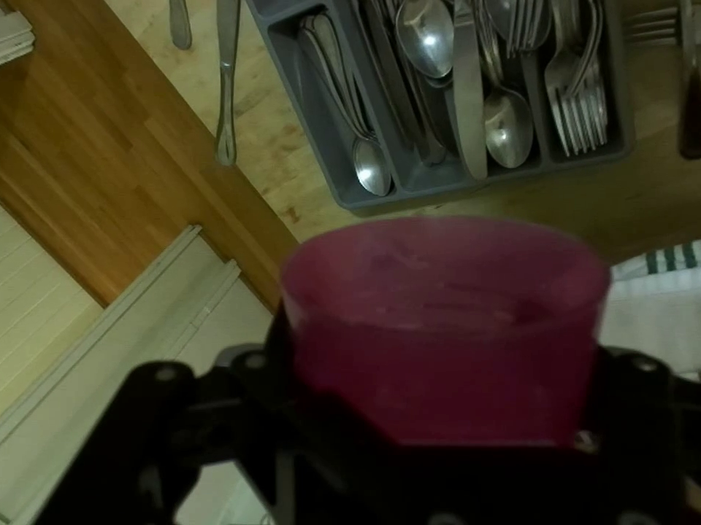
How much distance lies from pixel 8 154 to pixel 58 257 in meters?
0.553

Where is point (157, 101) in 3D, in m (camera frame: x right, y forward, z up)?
(-0.640, 1.733, 0.533)

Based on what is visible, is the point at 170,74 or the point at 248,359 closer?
the point at 248,359

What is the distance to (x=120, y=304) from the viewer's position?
1.691 m

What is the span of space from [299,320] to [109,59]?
1.881 metres

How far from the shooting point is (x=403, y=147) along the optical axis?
0.490 meters

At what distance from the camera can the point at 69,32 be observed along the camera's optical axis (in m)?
1.691

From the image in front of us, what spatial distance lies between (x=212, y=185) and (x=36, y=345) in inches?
45.98

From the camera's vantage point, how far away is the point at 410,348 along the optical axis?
0.109 meters

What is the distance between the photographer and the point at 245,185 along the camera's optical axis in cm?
181.8

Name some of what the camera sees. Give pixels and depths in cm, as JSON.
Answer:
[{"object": "pink cup", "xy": [445, 394], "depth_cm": 11.2}]

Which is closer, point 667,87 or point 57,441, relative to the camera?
point 667,87

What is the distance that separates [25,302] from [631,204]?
2487mm

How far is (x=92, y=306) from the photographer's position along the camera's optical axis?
2.532 m

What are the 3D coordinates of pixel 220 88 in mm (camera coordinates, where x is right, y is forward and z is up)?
(-134, 543, 179)

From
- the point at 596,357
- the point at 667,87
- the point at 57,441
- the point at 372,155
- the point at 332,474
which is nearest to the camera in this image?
the point at 332,474

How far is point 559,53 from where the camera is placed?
40.7 centimetres

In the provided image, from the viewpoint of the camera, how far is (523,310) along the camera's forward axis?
166 millimetres
